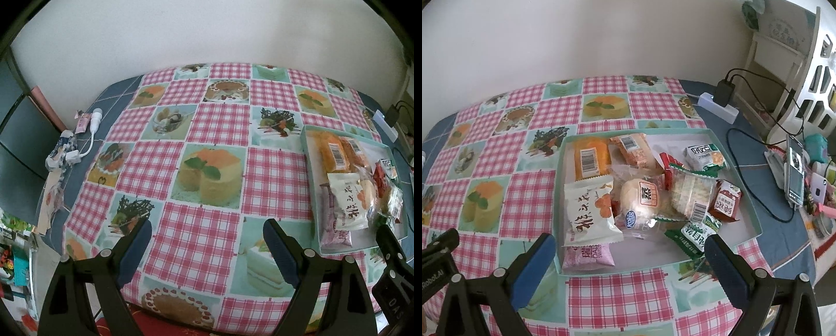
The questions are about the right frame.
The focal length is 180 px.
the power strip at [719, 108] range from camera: 0.422 m
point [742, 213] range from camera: 0.252 m
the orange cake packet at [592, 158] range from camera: 0.259 m
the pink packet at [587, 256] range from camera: 0.180 m
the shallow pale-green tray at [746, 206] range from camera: 0.246 m
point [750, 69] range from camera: 0.469 m
